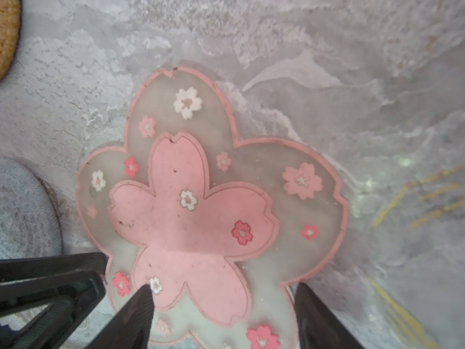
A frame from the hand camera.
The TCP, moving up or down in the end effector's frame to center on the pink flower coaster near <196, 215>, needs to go 1 in up.
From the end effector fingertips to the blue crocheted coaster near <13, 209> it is 7 in.
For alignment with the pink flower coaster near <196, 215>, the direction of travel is left.
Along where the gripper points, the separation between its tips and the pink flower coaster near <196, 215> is 1 in.
